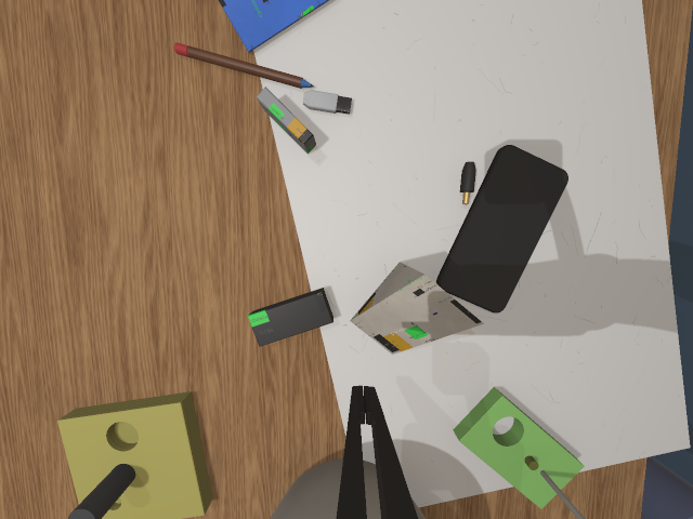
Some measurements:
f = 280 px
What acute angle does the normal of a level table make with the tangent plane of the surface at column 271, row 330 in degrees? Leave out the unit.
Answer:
90
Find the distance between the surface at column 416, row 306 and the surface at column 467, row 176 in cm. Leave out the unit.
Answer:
12.5
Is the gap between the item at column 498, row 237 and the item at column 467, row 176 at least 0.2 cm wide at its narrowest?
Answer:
Yes.
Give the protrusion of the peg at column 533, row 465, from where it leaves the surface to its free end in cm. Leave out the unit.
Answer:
0.7
